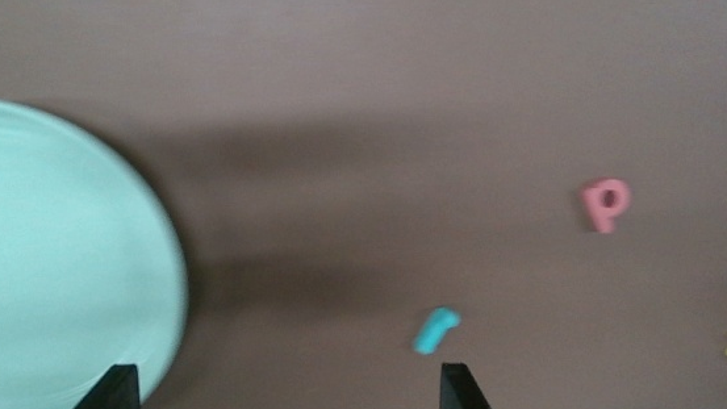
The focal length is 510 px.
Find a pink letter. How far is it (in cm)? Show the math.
Location: (606, 196)
Endpoints: (589, 212), (630, 194)
Apparent size = √((630 - 589)² + (212 - 194)²) = 45 px
Real size ≈ 2.9 cm
Depth = focal length · real size / apparent size = 510 · 2.9 / 45 = 32.9 cm
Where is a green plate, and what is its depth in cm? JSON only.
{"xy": [44, 267], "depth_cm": 27.9}
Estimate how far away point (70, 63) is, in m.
0.263
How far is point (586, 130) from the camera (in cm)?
30.6
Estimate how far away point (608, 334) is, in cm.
33.9
